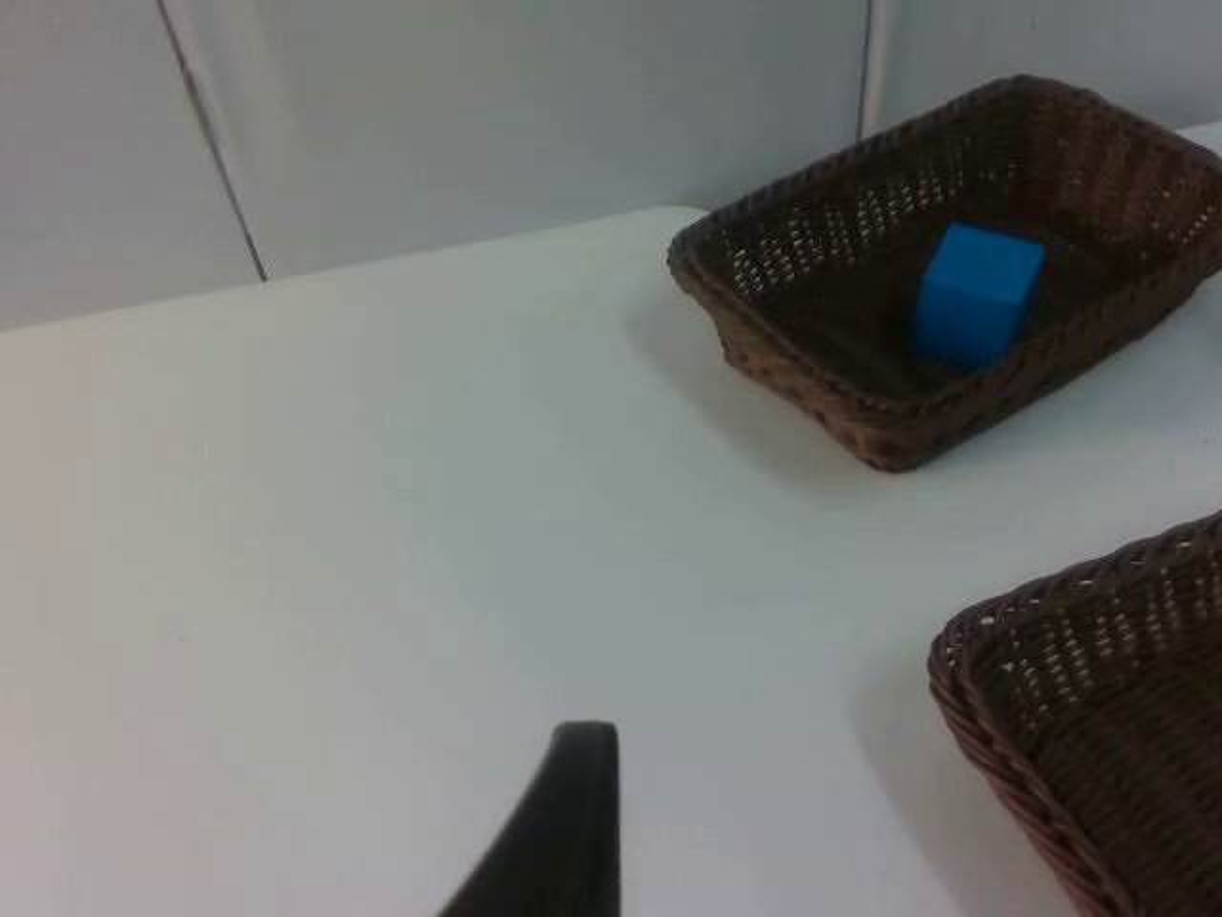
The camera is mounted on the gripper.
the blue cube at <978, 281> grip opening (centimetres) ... 5.2
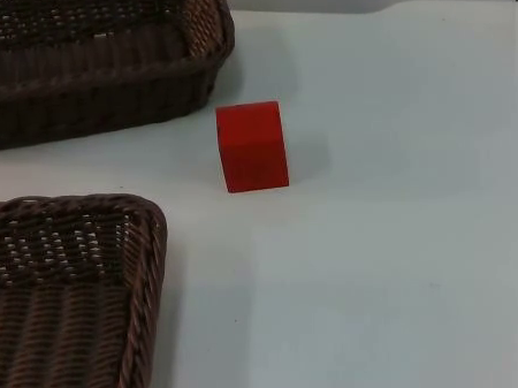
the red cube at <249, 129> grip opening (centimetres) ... 4.7
